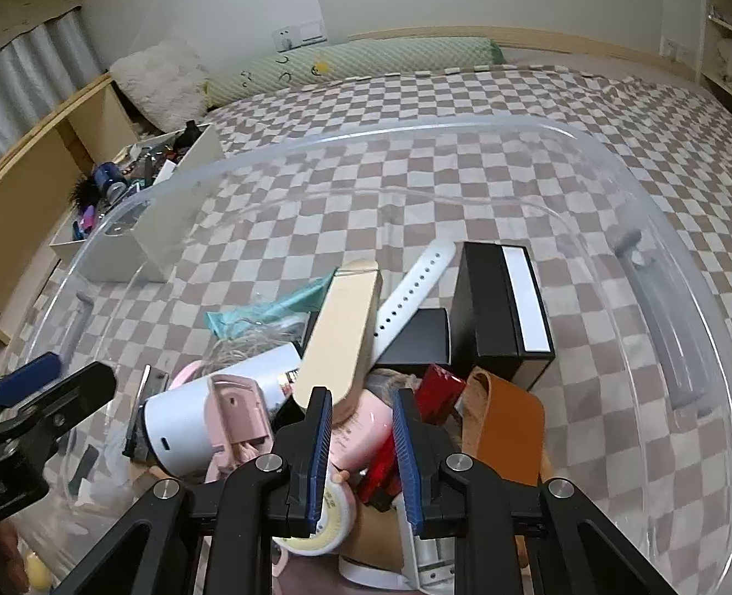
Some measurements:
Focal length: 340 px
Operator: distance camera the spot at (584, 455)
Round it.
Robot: Somewhere near 9 inches.
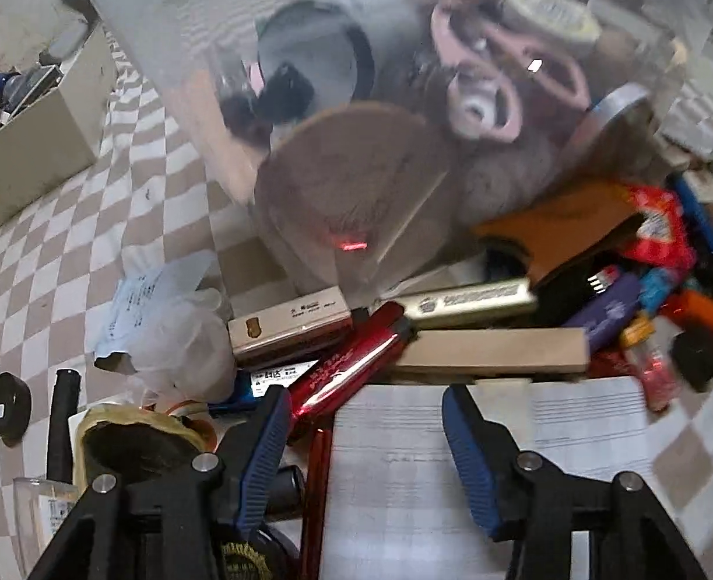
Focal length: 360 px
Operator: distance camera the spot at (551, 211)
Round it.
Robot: Somewhere near 6 inches.
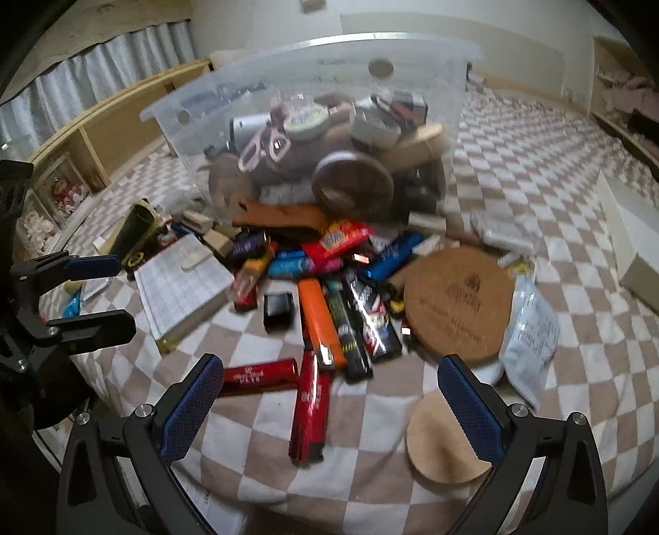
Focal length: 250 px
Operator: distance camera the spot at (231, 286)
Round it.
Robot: Somewhere near 9 inches.
